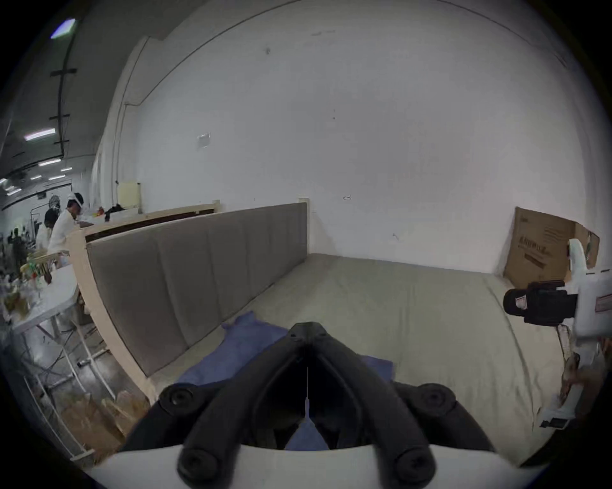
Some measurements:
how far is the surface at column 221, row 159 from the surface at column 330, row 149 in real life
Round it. I get 101 cm.
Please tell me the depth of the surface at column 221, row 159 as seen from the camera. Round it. 142 cm, roughly.
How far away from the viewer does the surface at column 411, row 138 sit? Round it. Roughly 86 cm.
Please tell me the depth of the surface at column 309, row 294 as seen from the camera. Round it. 74 cm.
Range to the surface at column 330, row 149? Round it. Its depth is about 107 cm.
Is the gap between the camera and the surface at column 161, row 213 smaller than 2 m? yep
